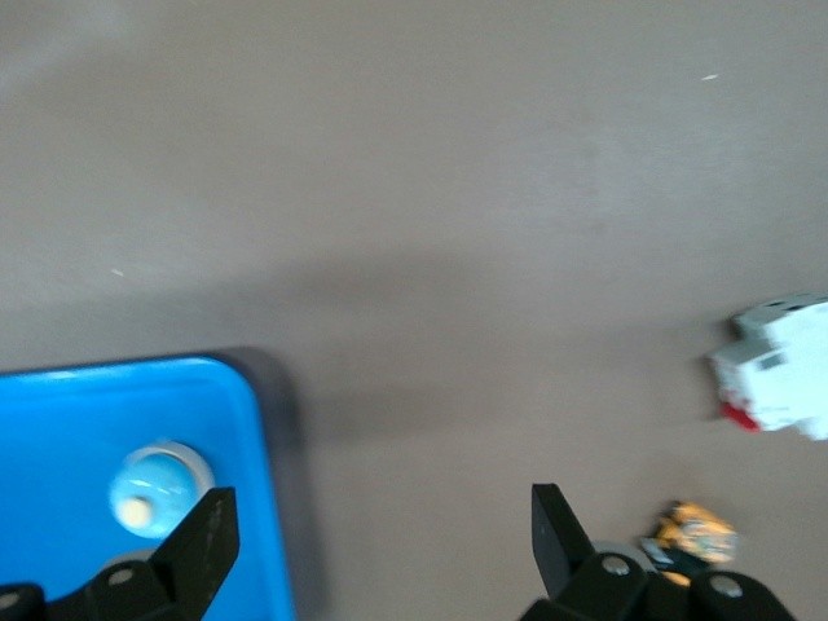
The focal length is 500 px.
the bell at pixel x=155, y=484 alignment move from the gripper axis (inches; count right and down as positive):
[-6.4, 2.9]
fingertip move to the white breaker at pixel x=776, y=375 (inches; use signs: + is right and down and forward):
[8.6, -0.4, 4.8]
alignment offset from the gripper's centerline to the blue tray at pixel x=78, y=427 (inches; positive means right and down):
[-9.4, 1.9]
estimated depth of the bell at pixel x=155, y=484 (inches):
13.0
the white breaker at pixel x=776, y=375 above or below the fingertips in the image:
above
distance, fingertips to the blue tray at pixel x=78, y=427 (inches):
12.5
